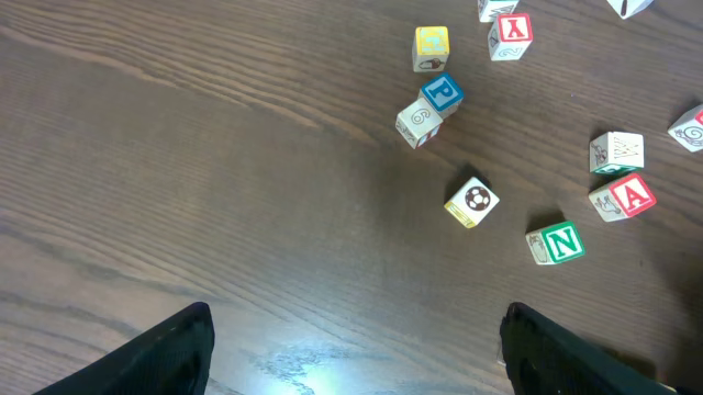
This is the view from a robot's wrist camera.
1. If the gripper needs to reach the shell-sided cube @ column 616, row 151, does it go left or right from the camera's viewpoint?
right
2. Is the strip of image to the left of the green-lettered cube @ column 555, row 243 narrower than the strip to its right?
no
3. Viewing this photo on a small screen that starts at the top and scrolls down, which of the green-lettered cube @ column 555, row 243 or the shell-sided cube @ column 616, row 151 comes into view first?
the shell-sided cube
